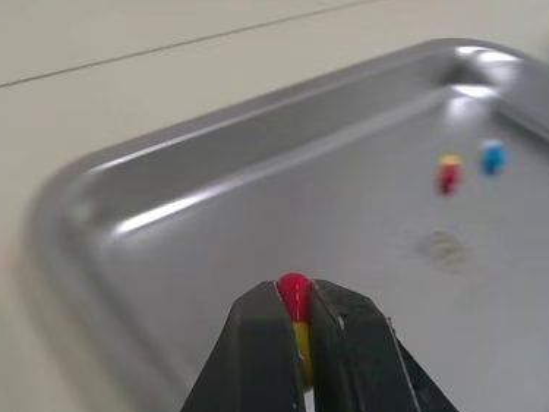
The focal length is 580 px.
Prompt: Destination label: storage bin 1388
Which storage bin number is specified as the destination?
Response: The specified destination is storage bin 1388.

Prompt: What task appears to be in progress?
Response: Handling small capsule-like objects

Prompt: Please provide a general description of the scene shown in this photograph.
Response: A dark gripper holds a small red and yellow object above a shiny metal tray with raised edges. Two more small, brightly coloured objects, one red and yellow and one with blue, lie blurred in the tray. The tray rests on a pale, cream-coloured surface.

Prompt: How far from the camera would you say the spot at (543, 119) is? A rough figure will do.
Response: It's about 34 cm away.

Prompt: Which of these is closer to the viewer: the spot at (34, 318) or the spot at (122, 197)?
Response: It's the spot at (34, 318).

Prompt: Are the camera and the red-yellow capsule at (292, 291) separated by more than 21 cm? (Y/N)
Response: N

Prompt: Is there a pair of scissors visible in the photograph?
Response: No, no scissors are visible.

